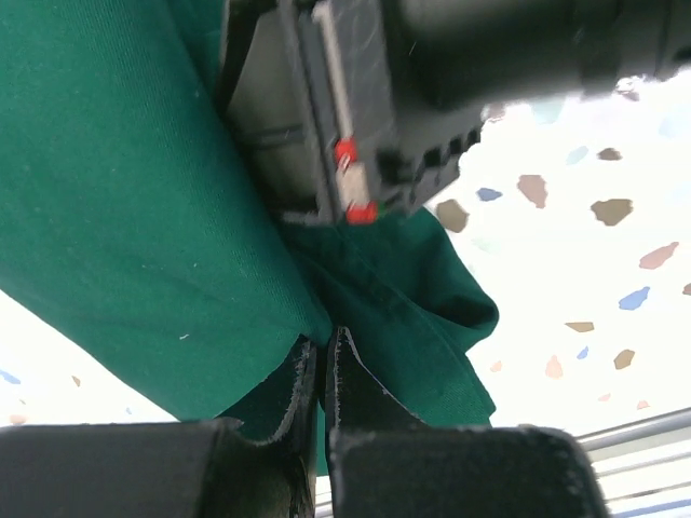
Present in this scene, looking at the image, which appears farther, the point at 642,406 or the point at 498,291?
the point at 642,406

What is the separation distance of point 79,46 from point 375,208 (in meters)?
0.104

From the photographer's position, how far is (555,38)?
0.078 meters

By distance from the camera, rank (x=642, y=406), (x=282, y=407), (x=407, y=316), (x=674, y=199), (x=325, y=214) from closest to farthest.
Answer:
(x=282, y=407)
(x=325, y=214)
(x=407, y=316)
(x=674, y=199)
(x=642, y=406)

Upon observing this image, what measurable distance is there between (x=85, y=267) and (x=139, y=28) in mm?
103

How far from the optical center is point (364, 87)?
0.088m

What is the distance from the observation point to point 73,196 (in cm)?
15.7

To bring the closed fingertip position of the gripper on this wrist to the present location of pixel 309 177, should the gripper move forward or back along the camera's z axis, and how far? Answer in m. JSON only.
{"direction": "back", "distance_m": 0.022}

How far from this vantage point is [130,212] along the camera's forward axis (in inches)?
5.98

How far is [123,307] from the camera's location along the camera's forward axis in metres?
0.184

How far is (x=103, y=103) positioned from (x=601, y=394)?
299mm

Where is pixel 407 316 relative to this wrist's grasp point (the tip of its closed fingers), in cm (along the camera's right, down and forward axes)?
(3.1, -0.2, 2.8)

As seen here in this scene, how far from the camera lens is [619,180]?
198 mm

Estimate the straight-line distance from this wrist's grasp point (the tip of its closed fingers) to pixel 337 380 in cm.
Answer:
5.3

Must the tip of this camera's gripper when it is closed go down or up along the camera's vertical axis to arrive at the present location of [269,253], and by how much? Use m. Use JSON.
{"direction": "up", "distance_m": 0.028}

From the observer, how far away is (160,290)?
17.8cm

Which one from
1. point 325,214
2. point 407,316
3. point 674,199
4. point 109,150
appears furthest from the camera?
point 674,199

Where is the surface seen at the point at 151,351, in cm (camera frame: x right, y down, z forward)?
(-9.8, 4.3, 20.4)

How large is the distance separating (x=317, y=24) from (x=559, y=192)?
0.157 m

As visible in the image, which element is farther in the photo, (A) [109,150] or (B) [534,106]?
(B) [534,106]

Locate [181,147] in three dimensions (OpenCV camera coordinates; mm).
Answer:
(-55, -37, 135)

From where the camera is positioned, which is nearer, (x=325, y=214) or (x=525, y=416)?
(x=325, y=214)

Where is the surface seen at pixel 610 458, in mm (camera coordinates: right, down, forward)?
(178, 135, 287)

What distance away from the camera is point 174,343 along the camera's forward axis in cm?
19.8

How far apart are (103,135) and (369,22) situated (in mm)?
103

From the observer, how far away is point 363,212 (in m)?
0.105

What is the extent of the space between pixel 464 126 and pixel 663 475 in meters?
0.313
